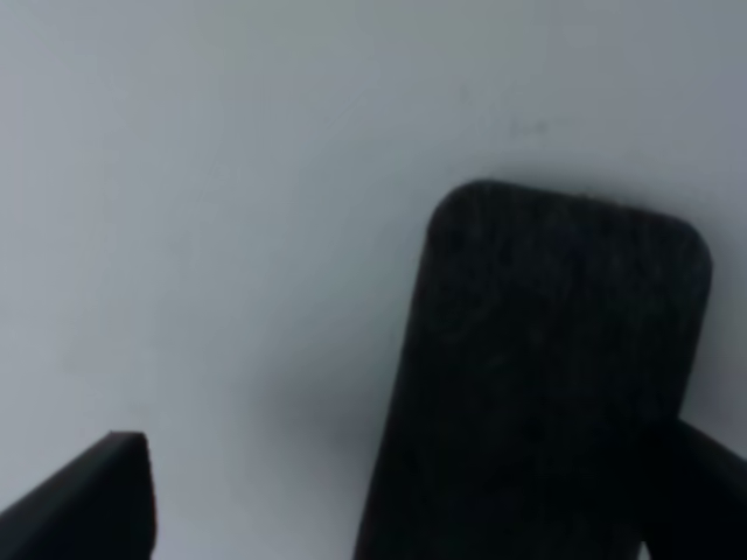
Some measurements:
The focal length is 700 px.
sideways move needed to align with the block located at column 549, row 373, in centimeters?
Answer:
2.4 cm to the right.
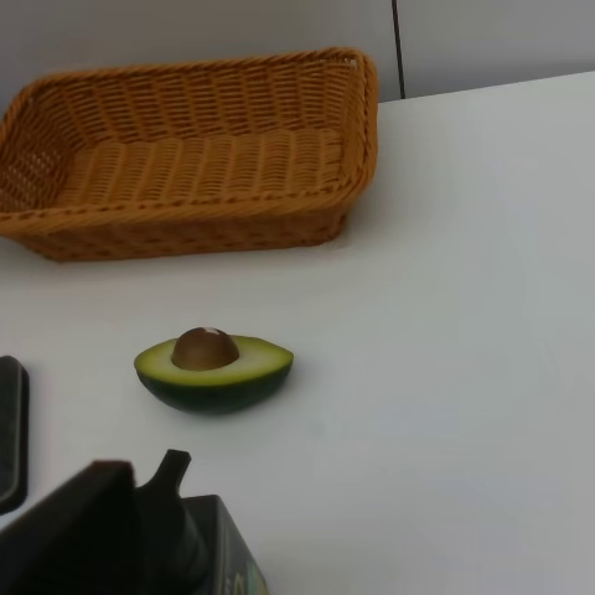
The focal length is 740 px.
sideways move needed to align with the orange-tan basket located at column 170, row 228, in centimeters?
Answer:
14.5 cm to the left.
